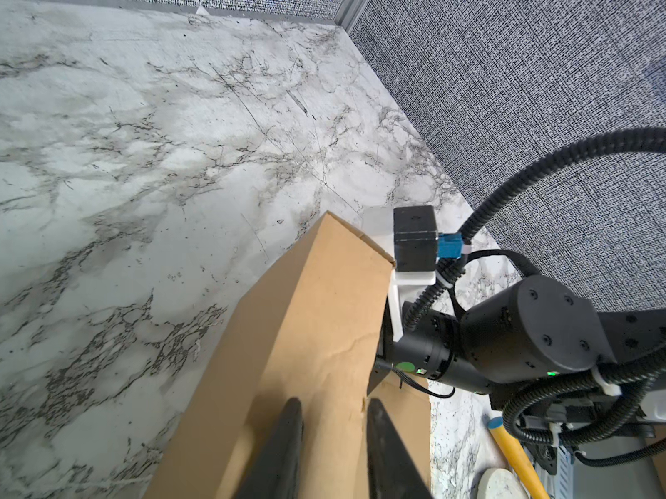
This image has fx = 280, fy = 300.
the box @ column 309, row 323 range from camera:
11.0 centimetres
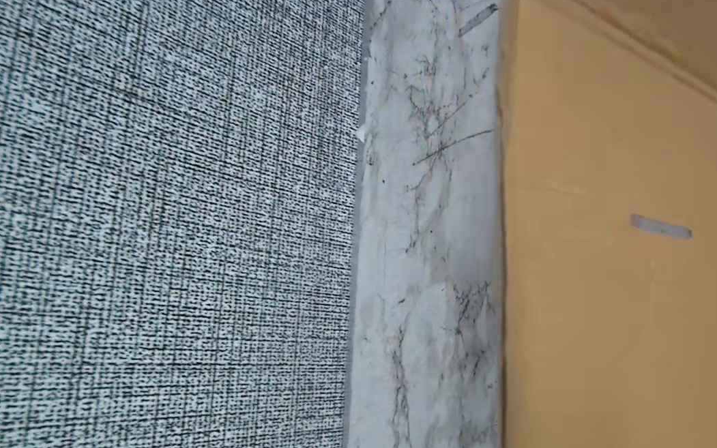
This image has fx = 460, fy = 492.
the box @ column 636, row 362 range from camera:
12.5 centimetres
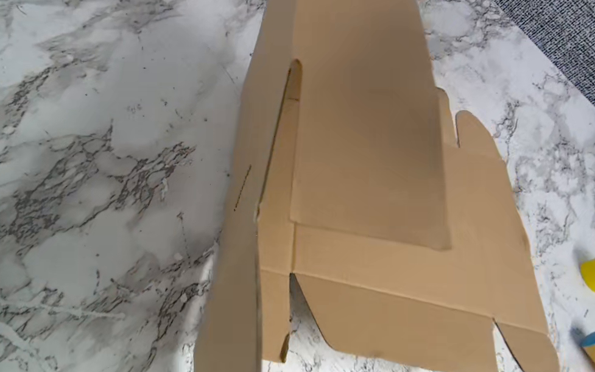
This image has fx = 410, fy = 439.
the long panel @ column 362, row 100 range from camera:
13.4 centimetres
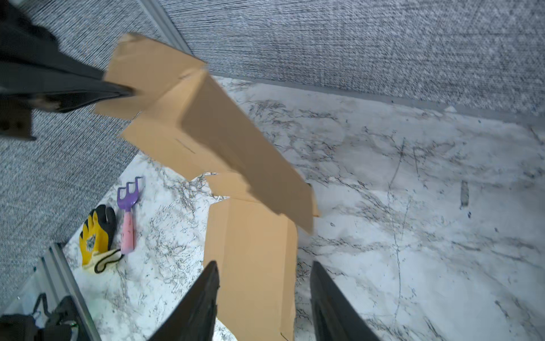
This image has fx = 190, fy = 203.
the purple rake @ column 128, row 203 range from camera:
53.7 centimetres
